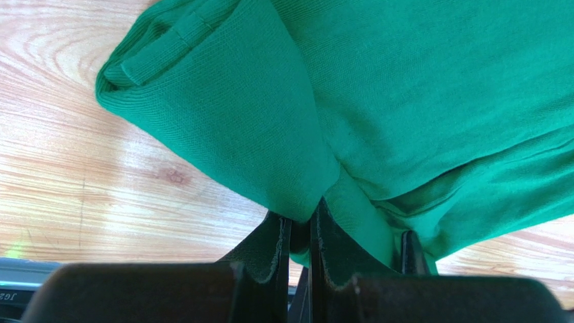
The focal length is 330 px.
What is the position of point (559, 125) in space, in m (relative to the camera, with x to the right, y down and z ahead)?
(0.125, -0.016, 0.144)

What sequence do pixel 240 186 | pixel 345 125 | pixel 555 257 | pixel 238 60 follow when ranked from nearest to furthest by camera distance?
pixel 238 60
pixel 240 186
pixel 345 125
pixel 555 257

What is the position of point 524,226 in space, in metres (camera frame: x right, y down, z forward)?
(0.148, 0.041, 0.198)

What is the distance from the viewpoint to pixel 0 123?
13.8 cm

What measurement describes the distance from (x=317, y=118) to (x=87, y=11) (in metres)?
0.084

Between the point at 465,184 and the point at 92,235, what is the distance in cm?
21.8

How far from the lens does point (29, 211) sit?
0.601ft

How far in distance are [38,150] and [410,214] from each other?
0.184m

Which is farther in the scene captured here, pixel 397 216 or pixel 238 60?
pixel 397 216

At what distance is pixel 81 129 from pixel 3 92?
2.7 centimetres

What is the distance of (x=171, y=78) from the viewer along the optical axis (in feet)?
0.317

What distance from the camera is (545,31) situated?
0.115 metres

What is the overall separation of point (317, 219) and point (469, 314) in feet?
0.264

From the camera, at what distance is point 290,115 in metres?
0.116

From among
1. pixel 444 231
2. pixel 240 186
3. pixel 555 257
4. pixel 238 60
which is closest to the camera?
pixel 238 60

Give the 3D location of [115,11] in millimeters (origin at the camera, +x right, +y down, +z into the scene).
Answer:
(-54, -47, 107)

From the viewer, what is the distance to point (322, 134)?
0.468 feet

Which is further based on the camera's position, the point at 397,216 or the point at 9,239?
the point at 9,239

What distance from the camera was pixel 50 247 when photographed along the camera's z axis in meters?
0.213

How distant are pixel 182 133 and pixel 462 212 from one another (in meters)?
0.166

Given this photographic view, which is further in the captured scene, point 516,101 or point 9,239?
point 9,239

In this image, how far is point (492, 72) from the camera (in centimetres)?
12.6

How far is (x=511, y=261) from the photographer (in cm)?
27.4
